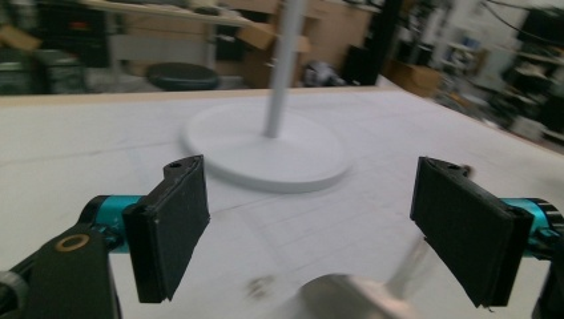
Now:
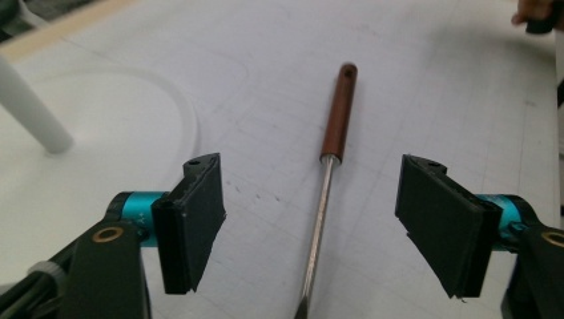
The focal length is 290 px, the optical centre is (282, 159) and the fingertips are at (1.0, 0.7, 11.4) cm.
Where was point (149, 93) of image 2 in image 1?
[325, 133]
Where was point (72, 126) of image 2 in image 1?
[279, 130]
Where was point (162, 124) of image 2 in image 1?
[331, 149]
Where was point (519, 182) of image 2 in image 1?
out of view
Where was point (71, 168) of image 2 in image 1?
[274, 146]
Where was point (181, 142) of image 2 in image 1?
[340, 161]
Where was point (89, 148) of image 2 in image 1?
[287, 142]
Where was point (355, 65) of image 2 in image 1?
[472, 166]
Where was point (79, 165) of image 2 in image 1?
[278, 147]
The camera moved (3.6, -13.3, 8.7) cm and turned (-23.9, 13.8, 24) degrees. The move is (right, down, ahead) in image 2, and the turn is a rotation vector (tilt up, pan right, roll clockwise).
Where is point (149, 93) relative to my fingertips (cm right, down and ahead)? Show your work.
In image 1: (325, 133)
Lens distortion: small
With the camera's turn undone = (325, 133) rotated by (23.9, -13.8, -24) degrees = (212, -1)
Parallax in y = -1 - 93 = -94 px
Pixels from centre = -1 - 159 = -160 px
Depth = (focal length * move down - pixels from centre * move ahead) / parallax = (290 * (-13.3) - (-160) * 8.7) / (-94) = (-3857 - (-1392)) / (-94) = -2465 / (-94) = 26.2 cm
Right of the camera = (x - centre x) * depth / focal length = (149 - 282) * 26.2 / 290 = -12.0 cm
Down from the camera = (y - centre y) * depth / focal length = (93 - 159) * 26.2 / 290 = -6.0 cm
From the fingertips = (right, down, depth) - fingertips = (-12.0, -6.0, 26.2) - (1.0, 0.7, 11.4) = (-13.0, -6.7, 14.8) cm
Between the fingers? no
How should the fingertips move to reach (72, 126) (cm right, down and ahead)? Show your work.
In image 1: (279, 130)
Lens distortion: small
With the camera's turn undone = (279, 130) rotated by (23.9, -13.8, -24) degrees = (161, 15)
Parallax in y = 15 - 126 = -111 px
Pixels from centre = 15 - 159 = -144 px
Depth = (focal length * move down - pixels from centre * move ahead) / parallax = (290 * (-13.3) - (-144) * 8.7) / (-111) = (-3857 - (-1252.8)) / (-111) = -2604.2 / (-111) = 23.5 cm
Right of the camera: about -17.2 cm
Down from the camera: about -2.7 cm
From the fingertips = (right, down, depth) - fingertips = (-17.2, -2.7, 23.5) - (1.0, 0.7, 11.4) = (-18.2, -3.4, 12.1) cm
Between the fingers? no
